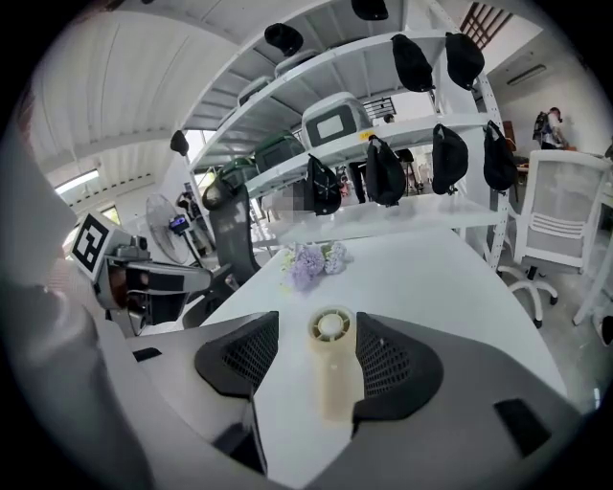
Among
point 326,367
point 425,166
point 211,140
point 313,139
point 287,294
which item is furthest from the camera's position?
point 425,166

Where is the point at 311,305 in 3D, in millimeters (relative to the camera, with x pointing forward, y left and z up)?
(279, 2, -125)

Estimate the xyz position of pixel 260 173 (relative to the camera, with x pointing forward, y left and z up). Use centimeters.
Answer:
(84.8, 34.0, 45.5)

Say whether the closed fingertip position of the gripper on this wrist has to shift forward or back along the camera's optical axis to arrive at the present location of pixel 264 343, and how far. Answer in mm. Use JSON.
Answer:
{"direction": "back", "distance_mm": 31}

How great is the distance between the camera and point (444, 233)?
337 millimetres

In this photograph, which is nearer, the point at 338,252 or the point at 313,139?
the point at 338,252

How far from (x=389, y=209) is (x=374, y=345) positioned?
886 millimetres

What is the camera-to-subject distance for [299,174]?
120.2 centimetres

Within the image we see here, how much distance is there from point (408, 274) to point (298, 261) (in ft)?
0.773

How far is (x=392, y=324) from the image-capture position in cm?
6.4

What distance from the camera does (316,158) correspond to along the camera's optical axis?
0.562 m

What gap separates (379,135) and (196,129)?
1633 millimetres

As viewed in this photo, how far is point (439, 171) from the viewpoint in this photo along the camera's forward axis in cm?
36.8

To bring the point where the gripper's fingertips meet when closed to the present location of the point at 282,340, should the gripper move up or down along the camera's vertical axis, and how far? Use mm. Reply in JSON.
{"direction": "down", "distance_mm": 113}

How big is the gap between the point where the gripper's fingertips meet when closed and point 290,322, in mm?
180

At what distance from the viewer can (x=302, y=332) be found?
0.227m

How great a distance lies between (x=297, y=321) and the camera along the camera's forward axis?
0.828 feet

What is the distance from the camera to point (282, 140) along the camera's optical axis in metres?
0.722

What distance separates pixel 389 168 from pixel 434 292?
0.436 metres

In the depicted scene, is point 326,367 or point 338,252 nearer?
point 326,367

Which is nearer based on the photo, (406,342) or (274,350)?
(406,342)

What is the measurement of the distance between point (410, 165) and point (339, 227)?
2.432 m

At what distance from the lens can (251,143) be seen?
1.082 metres

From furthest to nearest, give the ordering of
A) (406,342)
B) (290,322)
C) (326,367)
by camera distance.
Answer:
(290,322), (326,367), (406,342)

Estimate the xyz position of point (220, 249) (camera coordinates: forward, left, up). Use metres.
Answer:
(0.892, 0.631, -0.036)

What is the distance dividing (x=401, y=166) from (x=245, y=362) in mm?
646

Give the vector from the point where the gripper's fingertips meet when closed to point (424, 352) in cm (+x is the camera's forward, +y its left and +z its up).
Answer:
(-6.7, -5.0, 1.1)
